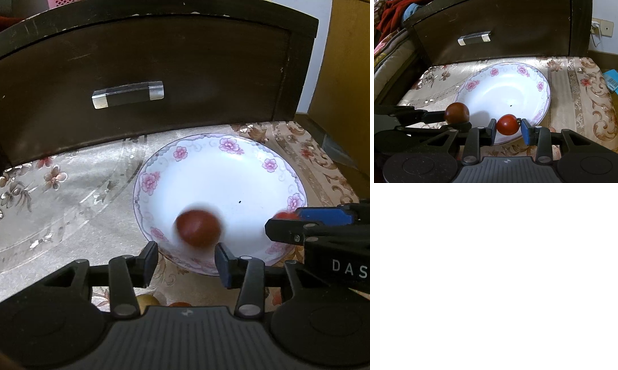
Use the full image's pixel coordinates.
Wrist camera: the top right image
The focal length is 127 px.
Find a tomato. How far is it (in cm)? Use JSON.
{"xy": [508, 124], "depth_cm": 13.0}
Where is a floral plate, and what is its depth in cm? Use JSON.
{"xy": [507, 88], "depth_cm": 25.3}
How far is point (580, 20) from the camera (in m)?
0.199
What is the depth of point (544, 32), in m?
0.245
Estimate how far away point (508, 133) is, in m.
0.132
